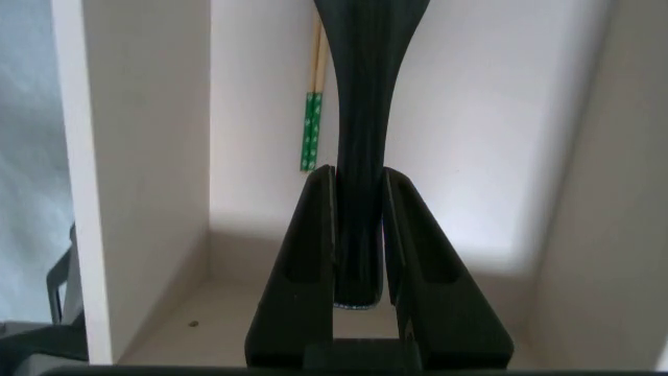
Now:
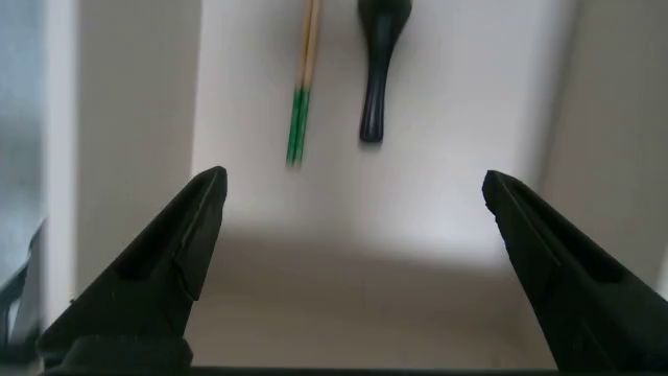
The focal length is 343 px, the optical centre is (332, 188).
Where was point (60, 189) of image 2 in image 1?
[83, 200]
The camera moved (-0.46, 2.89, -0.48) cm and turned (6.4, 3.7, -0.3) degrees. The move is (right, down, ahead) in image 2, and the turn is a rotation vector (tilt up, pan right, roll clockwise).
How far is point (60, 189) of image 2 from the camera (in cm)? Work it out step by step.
In image 1: (83, 200)
Lens distortion: small
Corrected for the turn = (83, 200) rotated by (-6.4, -3.7, 0.3) degrees = (44, 239)
Parallax in y = 239 - 189 = 50 px
Pixels from centre = 239 - 188 = 51 px
Depth = (focal length × move down - pixels from centre × move ahead) / parallax = (343 × 2.89 - 51 × (-0.48)) / 50 = (991.27 - (-24.48)) / 50 = 1015.75 / 50 = 20.3 cm
